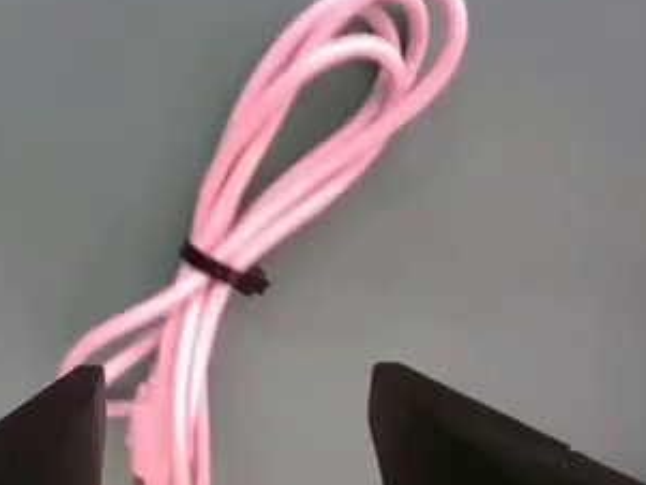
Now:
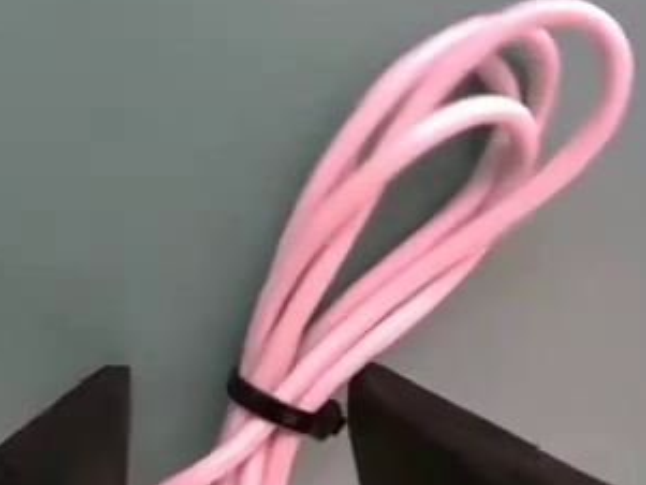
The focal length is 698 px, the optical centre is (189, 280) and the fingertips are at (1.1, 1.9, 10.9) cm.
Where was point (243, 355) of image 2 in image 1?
[194, 216]
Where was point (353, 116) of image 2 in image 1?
[273, 46]
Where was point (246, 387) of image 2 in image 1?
[190, 248]
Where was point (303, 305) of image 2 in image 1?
[235, 188]
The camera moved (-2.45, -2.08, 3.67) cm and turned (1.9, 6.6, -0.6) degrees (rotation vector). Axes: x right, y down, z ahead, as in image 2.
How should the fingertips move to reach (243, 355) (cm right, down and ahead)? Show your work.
In image 1: (194, 216)
Lens distortion: small
Without the rotation = (194, 216) rotated by (-1.9, -6.6, 0.6) degrees = (114, 239)
Parallax in x = 114 - 243 = -129 px
Pixels from centre = 114 - 189 = -75 px
Depth = (focal length * move right - pixels from centre * move ahead) / parallax = (698 * (-2.45) - (-75) * 3.67) / (-129) = (-1710.1 - (-275.25)) / (-129) = -1434.85 / (-129) = 11.1 cm
Right of the camera = (x - centre x) * depth / focal length = (243 - 189) * 11.1 / 698 = 0.9 cm
Down from the camera = (y - centre y) * depth / focal length = (355 - 280) * 11.1 / 698 = 1.2 cm
From the fingertips = (right, down, depth) - fingertips = (0.9, 1.2, 11.1) - (1.1, 1.9, 10.9) = (-0.2, -0.7, 0.2) cm
Between the fingers? yes
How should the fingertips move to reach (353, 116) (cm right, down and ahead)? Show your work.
In image 1: (273, 46)
Lens distortion: small
Without the rotation = (273, 46) rotated by (-1.9, -6.6, 0.6) degrees = (194, 74)
Parallax in x = 194 - 353 = -159 px
Pixels from centre = 194 - 189 = 5 px
Depth = (focal length * move right - pixels from centre * move ahead) / parallax = (698 * (-2.45) - 5 * 3.67) / (-159) = (-1710.1 - 18.35) / (-159) = -1728.45 / (-159) = 10.9 cm
Right of the camera = (x - centre x) * depth / focal length = (353 - 189) * 10.9 / 698 = 2.6 cm
Down from the camera = (y - centre y) * depth / focal length = (116 - 280) * 10.9 / 698 = -2.6 cm
From the fingertips = (right, down, depth) - fingertips = (2.6, -2.6, 10.9) - (1.1, 1.9, 10.9) = (1.5, -4.5, 0.0) cm
Between the fingers? no
